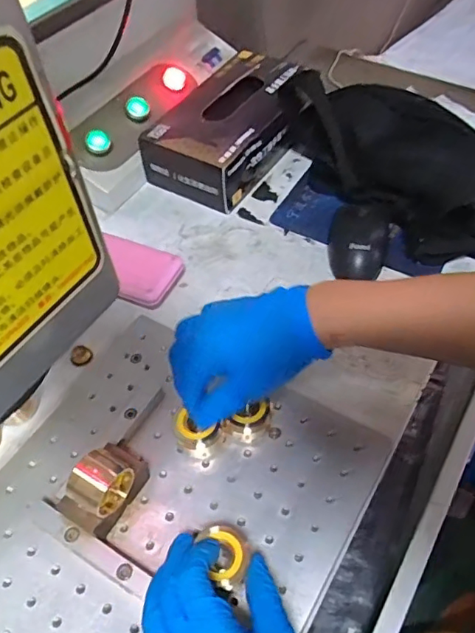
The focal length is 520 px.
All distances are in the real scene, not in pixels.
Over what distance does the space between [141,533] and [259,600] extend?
114mm

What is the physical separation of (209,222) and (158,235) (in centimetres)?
5.9

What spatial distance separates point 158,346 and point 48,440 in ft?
0.416

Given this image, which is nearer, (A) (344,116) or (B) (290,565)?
(B) (290,565)

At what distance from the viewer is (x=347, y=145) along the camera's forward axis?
1.931 feet

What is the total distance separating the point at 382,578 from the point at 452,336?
21.7cm

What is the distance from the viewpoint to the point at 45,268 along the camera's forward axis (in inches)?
5.53

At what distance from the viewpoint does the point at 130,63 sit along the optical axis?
0.695 m

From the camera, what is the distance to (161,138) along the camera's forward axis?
1.966 feet

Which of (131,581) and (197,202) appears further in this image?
(197,202)

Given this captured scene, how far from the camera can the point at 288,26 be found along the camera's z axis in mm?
1526

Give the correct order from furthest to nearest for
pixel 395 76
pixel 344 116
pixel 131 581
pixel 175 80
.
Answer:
1. pixel 395 76
2. pixel 175 80
3. pixel 344 116
4. pixel 131 581

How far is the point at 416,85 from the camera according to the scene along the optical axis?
3.082 ft

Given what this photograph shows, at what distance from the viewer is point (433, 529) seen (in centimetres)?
43.6

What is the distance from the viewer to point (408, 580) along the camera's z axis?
1.348ft

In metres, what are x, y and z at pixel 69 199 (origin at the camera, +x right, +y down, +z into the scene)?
(-0.043, -0.030, 0.138)

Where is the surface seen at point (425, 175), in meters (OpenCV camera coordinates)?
(0.206, -0.153, 0.576)

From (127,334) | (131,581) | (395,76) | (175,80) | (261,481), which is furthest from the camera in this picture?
(395,76)

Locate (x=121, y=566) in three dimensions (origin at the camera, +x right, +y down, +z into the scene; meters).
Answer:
(-0.083, 0.178, 0.367)

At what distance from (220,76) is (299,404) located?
446 millimetres

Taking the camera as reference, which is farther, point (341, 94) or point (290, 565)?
point (341, 94)

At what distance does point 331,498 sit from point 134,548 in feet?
0.510

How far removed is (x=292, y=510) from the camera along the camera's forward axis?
401 mm
